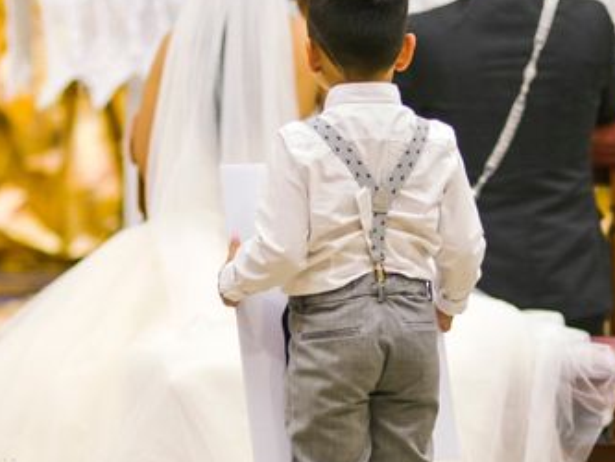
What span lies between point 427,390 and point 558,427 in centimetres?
138

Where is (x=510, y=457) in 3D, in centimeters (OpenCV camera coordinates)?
(48, 54, 789)

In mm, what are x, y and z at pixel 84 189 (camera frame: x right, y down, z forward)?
(-964, -179, 14453)

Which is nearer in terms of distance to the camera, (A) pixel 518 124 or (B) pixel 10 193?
(A) pixel 518 124

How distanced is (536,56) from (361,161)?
212 centimetres

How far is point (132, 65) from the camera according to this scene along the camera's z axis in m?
11.7

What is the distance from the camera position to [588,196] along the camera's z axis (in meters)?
8.61

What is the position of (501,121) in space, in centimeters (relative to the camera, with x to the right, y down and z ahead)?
(49, -28, 846)

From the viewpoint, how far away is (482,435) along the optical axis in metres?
7.83

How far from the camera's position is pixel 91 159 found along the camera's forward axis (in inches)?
569

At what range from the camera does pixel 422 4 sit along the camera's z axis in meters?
11.9

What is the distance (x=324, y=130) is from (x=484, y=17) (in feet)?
6.77

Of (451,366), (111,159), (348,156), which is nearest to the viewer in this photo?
(348,156)

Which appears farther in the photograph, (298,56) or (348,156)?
(298,56)

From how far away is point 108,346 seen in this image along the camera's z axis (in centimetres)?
845

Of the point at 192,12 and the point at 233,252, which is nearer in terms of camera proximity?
the point at 233,252

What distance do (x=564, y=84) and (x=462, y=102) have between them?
0.27 m

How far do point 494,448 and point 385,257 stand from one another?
4.90 ft

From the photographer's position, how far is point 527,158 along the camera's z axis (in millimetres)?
8491

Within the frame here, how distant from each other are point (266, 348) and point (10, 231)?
7.75 metres

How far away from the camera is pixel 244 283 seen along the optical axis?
6.43 m

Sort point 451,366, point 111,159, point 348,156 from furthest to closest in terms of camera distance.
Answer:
point 111,159, point 451,366, point 348,156

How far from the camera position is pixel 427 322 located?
6.54 m
